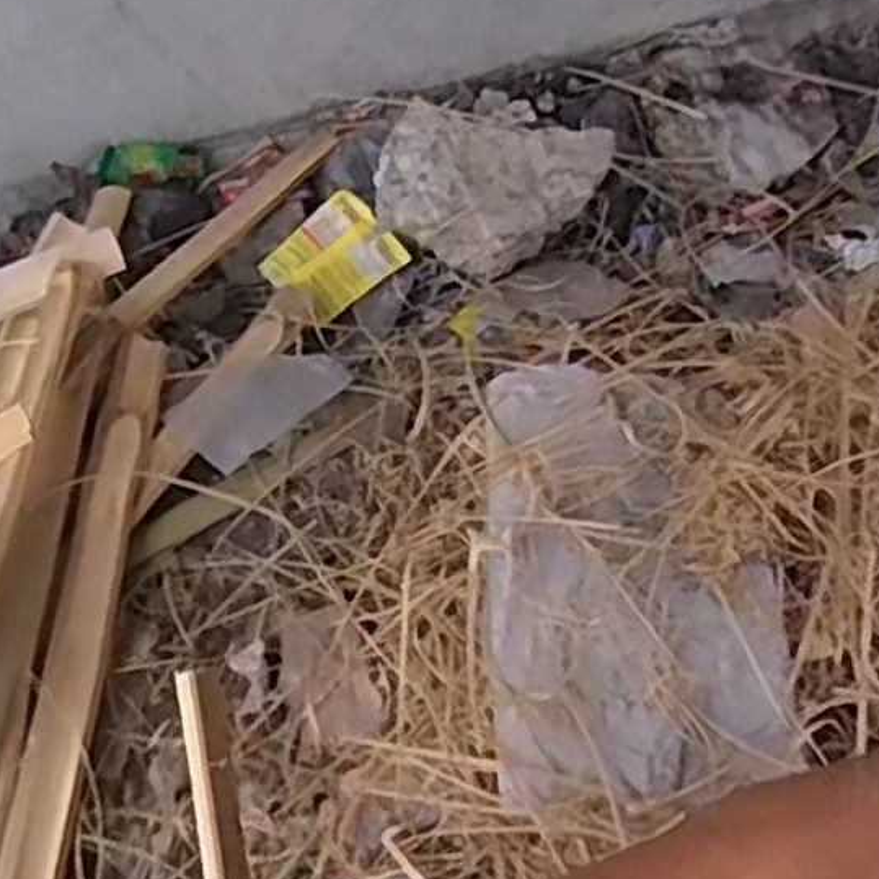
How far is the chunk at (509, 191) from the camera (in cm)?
112.9
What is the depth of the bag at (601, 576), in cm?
81.3
